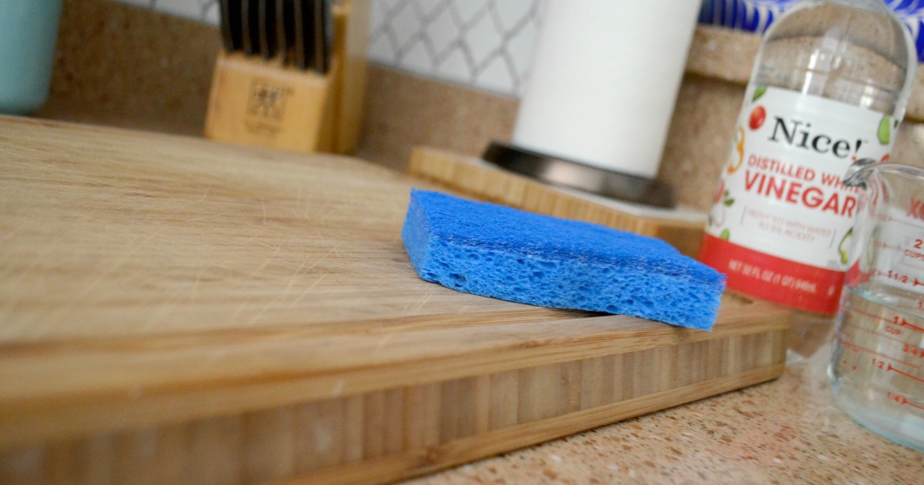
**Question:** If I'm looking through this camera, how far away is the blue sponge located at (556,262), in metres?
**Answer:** 0.36 m.

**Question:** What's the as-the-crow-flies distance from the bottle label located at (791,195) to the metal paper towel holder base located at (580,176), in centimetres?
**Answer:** 16 cm.

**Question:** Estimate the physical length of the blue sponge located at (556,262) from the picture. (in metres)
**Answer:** 0.13 m.

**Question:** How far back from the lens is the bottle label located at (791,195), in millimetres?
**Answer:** 454 mm.

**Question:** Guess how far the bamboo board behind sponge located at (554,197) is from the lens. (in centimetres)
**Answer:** 57 cm.

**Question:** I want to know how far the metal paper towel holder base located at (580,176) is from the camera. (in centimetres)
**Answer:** 59 cm.

